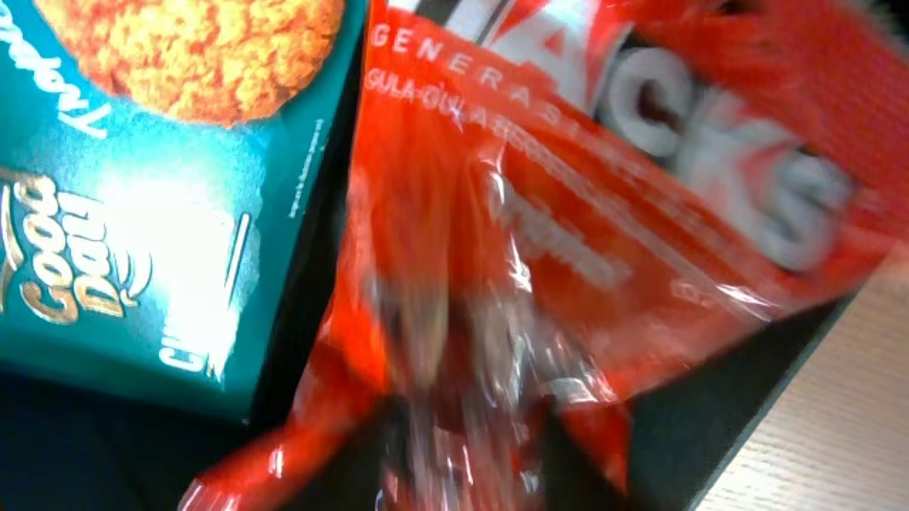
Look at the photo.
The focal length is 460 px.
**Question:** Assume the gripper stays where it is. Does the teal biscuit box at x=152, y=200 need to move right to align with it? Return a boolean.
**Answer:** True

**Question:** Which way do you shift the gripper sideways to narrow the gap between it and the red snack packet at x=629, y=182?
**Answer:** Right.

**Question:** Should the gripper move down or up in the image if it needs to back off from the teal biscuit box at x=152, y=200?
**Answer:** Down.

